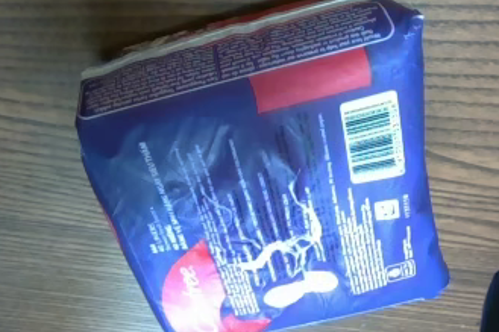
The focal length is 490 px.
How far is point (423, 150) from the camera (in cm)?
17.1
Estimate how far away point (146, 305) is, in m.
0.282
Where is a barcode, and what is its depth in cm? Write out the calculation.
Location: (370, 114)
Endpoints: (344, 141), (401, 133)
Span in the image = √((401 − 344)² + (141 − 133)²) = 58 px
Physical span ≈ 1.9 cm
Depth = focal length × physical span ÷ span in the image = 490 × 1.9 ÷ 58 = 16.1 cm
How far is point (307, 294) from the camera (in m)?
0.199
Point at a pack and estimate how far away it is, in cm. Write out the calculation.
Location: (249, 122)
Endpoints: (103, 206), (423, 138)
Span in the image = √((423 − 103)² + (206 − 138)²) = 327 px
Physical span ≈ 11.5 cm
Depth = focal length × physical span ÷ span in the image = 490 × 11.5 ÷ 327 = 17.2 cm
